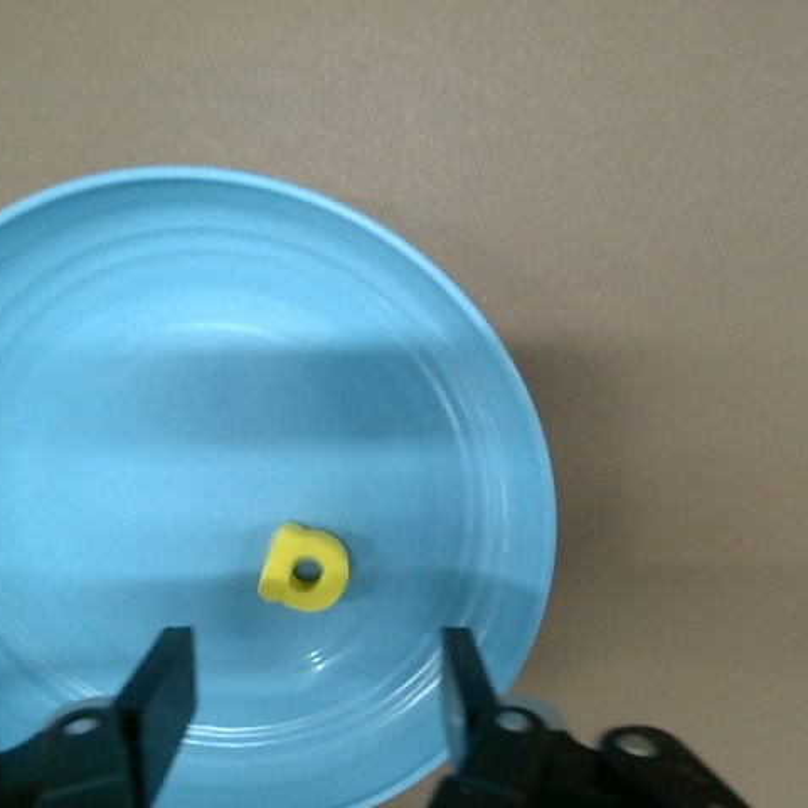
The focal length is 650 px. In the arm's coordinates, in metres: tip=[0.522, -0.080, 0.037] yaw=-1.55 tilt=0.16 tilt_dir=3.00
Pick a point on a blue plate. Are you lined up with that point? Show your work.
Blue plate: pixel (155, 366)
Where the gripper would land: (324, 598)
Offset right in the picture ≈ -0.049 m
Offset up in the picture ≈ 0.068 m
Picture right, in the arm's axes = (cos(yaw), sin(yaw)) = (cos(-1.55), sin(-1.55)) = (0.021, -1.000)
Picture up, in the arm's axes = (-sin(yaw), cos(yaw)) = (1.000, 0.021)
Move = offset right × picture right + offset up × picture up = -0.049 × (0.021, -1.000) + 0.068 × (1.000, 0.021) = (0.067, 0.050) m
Goal = tip + move = (0.522, -0.080) + (0.067, 0.050) = (0.589, -0.030) m
Length of the move = √(0.067² + 0.050²) = 0.084 m
Lined up (within 0.02 m)? 0.084 ≥ 0.02, so no
